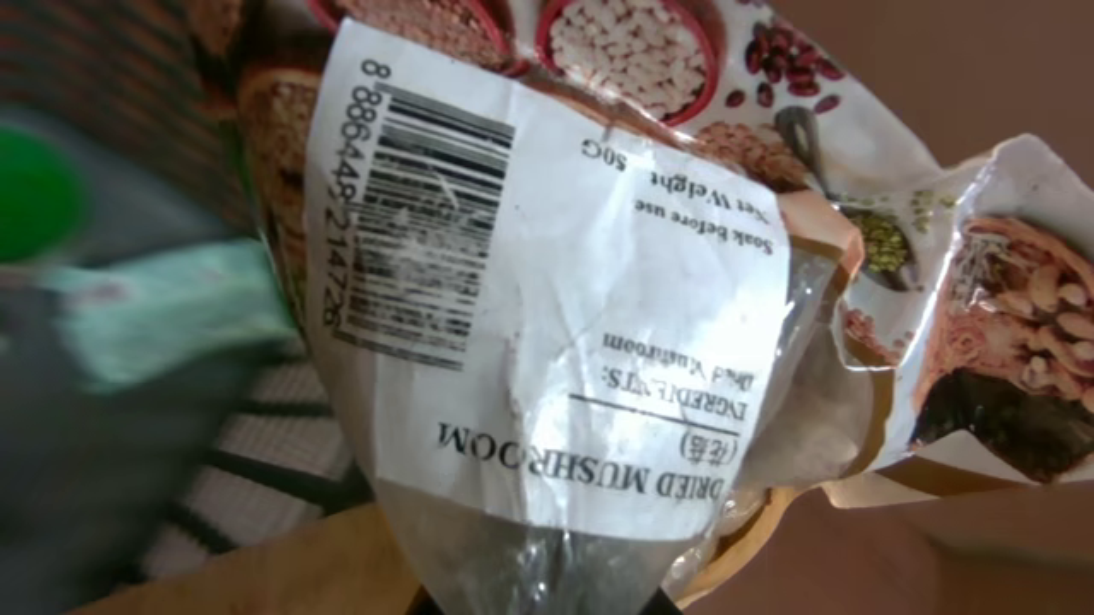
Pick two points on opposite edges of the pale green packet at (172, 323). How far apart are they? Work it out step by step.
Actual span ≈ 7.0 cm
Edges: (152, 256), (184, 360)
Span in the image = √((184 − 152)² + (360 − 256)²) = 109 px
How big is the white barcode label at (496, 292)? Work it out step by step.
Actual span ≈ 6.0 cm
Edges: (309, 232), (767, 379)
Span in the image = √((767 − 309)² + (379 − 232)²) = 481 px
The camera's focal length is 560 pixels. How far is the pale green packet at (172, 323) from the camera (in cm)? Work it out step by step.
Distance = focal length × actual span / span in the image = 560 × 7.0 / 109 = 36.0 cm
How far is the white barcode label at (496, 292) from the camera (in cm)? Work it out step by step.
Distance = focal length × actual span / span in the image = 560 × 6.0 / 481 = 7.0 cm
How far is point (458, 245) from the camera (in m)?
0.06
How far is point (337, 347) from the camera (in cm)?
6.6
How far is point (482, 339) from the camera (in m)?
0.07
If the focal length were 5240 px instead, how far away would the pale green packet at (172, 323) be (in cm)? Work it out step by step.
Distance = focal length × actual span / span in the image = 5240 × 7.0 / 109 = 336.5 cm
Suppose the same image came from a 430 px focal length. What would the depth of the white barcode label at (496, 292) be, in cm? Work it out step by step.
Distance = focal length × actual span / span in the image = 430 × 6.0 / 481 = 5.4 cm
